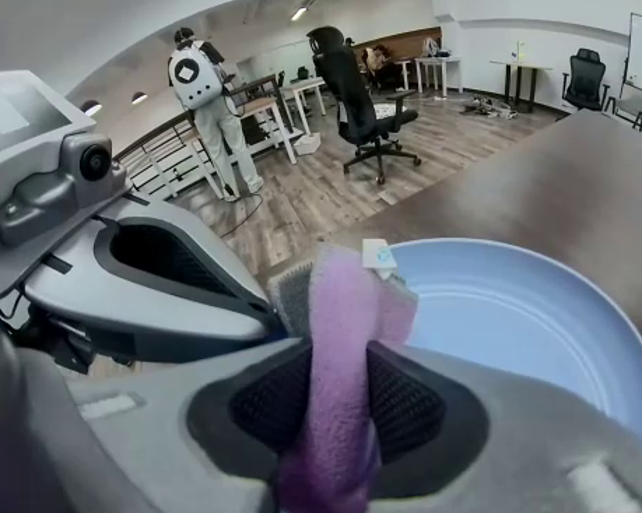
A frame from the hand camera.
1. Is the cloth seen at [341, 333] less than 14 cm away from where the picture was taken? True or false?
true
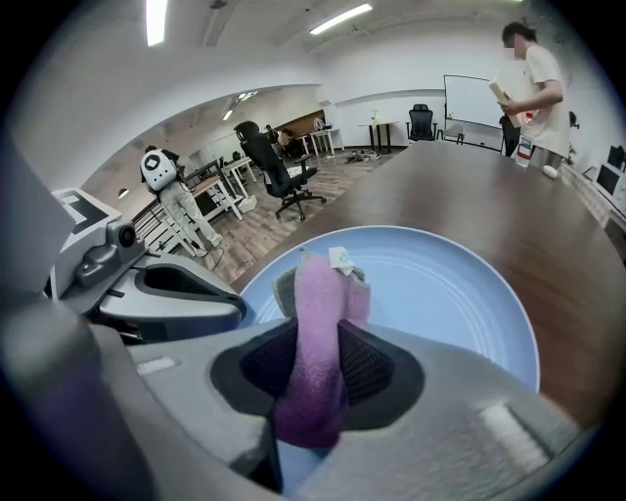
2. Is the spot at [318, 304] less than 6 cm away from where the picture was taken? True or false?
false
